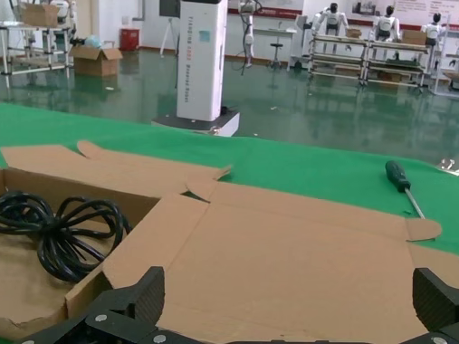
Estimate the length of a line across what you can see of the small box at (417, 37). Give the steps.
Physical size ≈ 37.0 cm
Endpoints: (403, 36), (426, 39)
Size in pixels = √((426 - 403)² + (39 - 36)²) = 23 px
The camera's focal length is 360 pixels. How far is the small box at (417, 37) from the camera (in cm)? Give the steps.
Depth = focal length · physical size / size in pixels = 360 · 37.0 / 23 = 579.1 cm
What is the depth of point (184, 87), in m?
2.57
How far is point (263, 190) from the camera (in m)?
0.46
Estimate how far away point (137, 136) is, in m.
0.78
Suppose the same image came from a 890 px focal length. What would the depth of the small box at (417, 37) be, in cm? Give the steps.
Depth = focal length · physical size / size in pixels = 890 · 37.0 / 23 = 1431.7 cm
